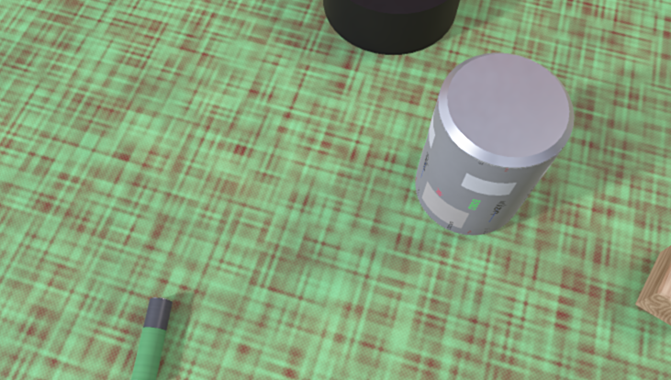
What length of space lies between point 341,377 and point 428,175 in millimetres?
136

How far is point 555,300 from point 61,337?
12.45 inches

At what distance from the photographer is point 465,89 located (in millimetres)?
326

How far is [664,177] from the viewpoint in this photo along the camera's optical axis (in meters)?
0.427

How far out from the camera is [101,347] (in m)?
0.376

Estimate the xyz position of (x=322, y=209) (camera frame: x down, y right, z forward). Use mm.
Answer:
(14, -9, 416)

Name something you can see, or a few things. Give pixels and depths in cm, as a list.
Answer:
- battery (151, 340): 36.4 cm
- can (491, 140): 31.3 cm

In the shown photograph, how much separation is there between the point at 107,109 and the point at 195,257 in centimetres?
13.9

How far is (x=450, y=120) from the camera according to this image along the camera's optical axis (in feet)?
1.047

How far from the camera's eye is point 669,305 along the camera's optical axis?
14.32 inches

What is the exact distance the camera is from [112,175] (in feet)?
1.397

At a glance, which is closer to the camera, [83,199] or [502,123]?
[502,123]

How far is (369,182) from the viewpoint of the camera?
16.71 inches

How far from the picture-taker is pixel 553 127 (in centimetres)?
31.7

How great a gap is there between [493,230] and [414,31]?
0.160 meters

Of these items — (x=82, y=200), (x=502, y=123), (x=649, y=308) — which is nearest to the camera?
(x=502, y=123)

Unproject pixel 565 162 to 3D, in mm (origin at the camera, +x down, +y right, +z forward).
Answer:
(-20, 167, 432)

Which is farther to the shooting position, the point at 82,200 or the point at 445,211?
the point at 82,200
